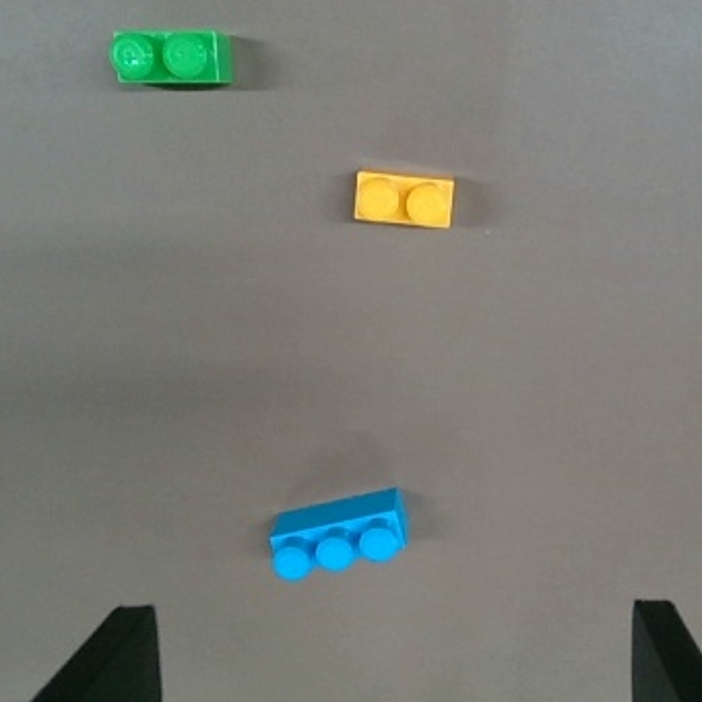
**Gripper needs to face the green brick located at (170,58). What's the shift across and up/down, in mm? No need to be exact. Use a full sentence.**
The gripper is lined up with the green brick located at (170,58) once it moves 159 mm left and 188 mm up.

**How far forward of the tool tip is the green brick located at (170,58), along the tool axis, in mm? No need to be exact. Use a full sentence.**
The approach depth from the fingertips to the green brick located at (170,58) is about 333 mm.

**For this image, determine the depth of the yellow block. I need it in mm. No need to be exact. Use a full sentence.**
From the lens, the yellow block is about 519 mm away.

**Determine how far the end effector tips are from the blue brick located at (339,539). I need it in mm. No need to be exact. Use a full sentence.**
The gap between the jaw tips and the blue brick located at (339,539) is about 419 mm.

